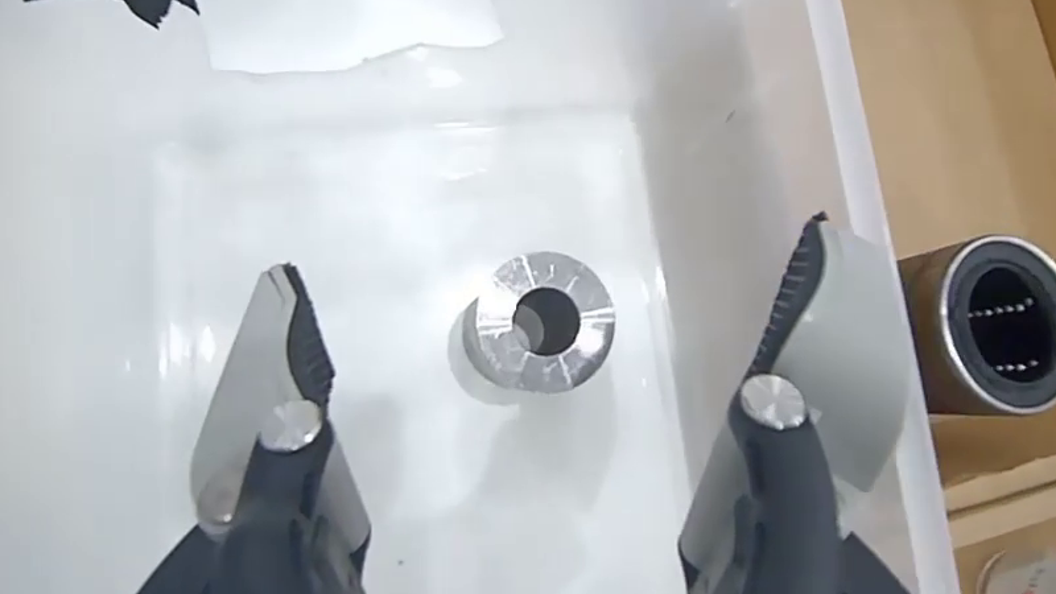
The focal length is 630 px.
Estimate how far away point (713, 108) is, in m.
0.192
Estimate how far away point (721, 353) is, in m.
0.205
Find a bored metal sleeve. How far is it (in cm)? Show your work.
Position in the image: (993, 312)
Opposite edges: (977, 239), (1015, 414)
Size in the image = √((1015 − 977)² + (414 − 239)²) = 179 px
True size ≈ 4.9 cm
Depth = focal length × true size ÷ size in the image = 630 × 4.9 ÷ 179 = 17.2 cm
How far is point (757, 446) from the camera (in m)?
0.083
